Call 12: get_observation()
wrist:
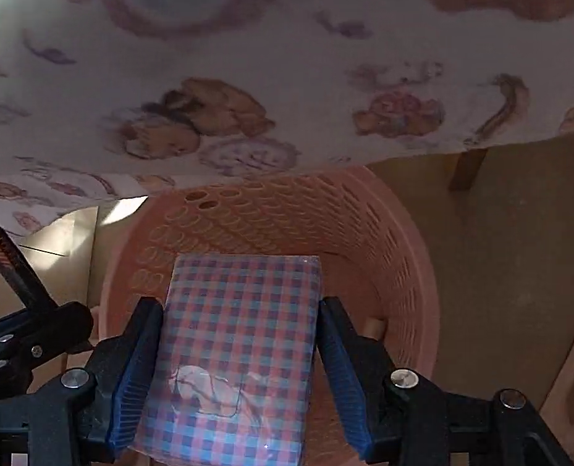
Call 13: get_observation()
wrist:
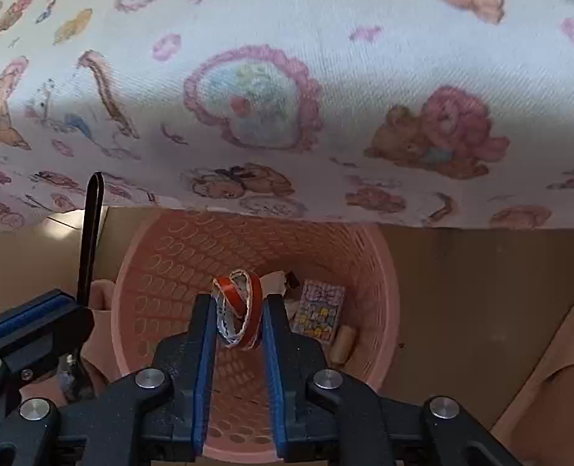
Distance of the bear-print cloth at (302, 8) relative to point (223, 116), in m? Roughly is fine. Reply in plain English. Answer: Just about 0.03 meters.
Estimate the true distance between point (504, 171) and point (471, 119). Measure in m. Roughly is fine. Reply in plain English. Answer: Best guess: 0.02 meters.
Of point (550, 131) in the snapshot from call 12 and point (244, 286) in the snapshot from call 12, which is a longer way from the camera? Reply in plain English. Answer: Point (244, 286) in the snapshot from call 12 is more distant.
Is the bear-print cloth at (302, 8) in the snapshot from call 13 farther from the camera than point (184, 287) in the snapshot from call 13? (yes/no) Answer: No.
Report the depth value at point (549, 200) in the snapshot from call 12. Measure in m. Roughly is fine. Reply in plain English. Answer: It's about 0.37 meters away.
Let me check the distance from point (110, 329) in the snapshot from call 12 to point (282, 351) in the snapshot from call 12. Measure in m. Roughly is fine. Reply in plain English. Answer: Estimated: 0.21 meters.
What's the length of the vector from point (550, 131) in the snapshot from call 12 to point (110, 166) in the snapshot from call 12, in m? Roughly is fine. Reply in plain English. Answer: About 0.11 meters apart.
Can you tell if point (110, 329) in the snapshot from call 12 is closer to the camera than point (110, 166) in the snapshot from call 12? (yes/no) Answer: No.
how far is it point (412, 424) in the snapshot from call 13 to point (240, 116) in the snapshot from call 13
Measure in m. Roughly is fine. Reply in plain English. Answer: Close to 0.08 meters.
